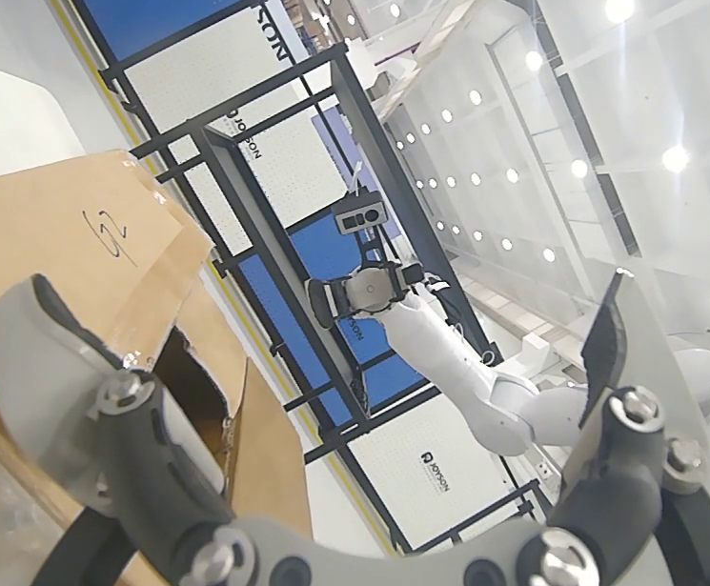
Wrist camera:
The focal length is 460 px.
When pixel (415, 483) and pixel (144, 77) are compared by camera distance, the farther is pixel (415, 483).
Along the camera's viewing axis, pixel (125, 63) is 9 feet out.
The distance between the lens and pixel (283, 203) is 10 feet.
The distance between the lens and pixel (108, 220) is 1 foot.
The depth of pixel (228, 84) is 10 feet.
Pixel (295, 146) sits 10 feet from the camera.
